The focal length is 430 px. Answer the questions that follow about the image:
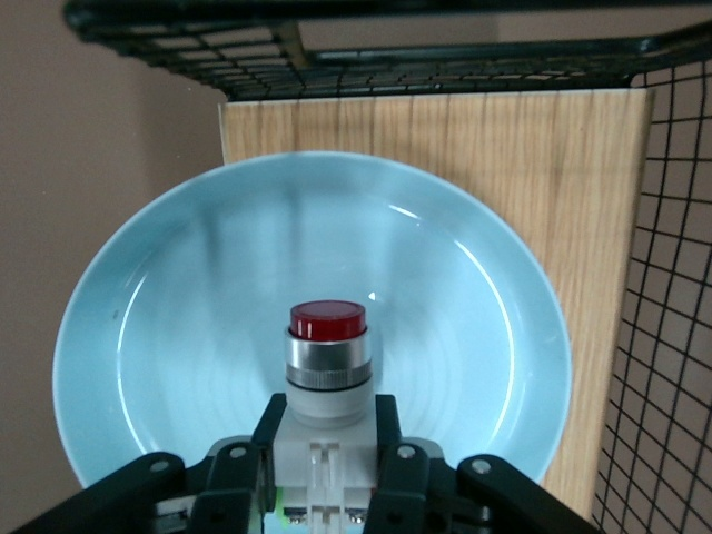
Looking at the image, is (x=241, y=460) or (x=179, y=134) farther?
(x=179, y=134)

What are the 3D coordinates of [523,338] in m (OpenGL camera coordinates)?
(0.064, -0.026, -0.167)

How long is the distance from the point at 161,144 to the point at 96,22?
257mm

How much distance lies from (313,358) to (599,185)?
0.12 meters

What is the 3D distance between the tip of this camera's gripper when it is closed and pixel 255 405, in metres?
0.04

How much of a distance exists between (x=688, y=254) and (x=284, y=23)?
0.39m

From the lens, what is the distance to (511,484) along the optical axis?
0.337 ft

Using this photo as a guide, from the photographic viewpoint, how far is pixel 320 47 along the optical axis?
0.925ft

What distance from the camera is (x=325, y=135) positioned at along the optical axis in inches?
6.01

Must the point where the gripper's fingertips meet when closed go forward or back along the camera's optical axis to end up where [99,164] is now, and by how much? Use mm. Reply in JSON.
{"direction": "forward", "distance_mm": 128}

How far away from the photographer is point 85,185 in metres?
0.30

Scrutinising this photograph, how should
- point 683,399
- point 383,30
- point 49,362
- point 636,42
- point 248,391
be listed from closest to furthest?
point 636,42 → point 248,391 → point 383,30 → point 49,362 → point 683,399

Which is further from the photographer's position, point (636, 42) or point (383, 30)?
point (383, 30)

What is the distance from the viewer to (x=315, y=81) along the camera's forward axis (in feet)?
0.46

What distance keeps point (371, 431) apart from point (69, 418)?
10.7 cm

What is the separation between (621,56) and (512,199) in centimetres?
5.8

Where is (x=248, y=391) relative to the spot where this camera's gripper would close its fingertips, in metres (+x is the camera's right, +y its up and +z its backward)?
(-0.036, 0.013, -0.014)

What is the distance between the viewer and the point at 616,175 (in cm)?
16.2

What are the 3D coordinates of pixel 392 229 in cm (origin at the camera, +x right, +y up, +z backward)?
(1.2, 1.5, -15.5)

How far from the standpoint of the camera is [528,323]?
16.2 centimetres

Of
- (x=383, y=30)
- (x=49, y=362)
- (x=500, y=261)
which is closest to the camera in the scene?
(x=500, y=261)

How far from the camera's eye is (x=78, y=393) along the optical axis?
0.15 m

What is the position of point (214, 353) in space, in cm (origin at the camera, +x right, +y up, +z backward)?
(-5.8, -3.3, -17.3)

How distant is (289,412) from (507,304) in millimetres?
89

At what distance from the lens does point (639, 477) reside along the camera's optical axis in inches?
15.90

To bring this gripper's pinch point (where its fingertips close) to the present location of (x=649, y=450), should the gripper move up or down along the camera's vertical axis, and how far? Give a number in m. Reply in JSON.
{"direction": "down", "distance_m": 0.103}

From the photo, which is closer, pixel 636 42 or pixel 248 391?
pixel 636 42
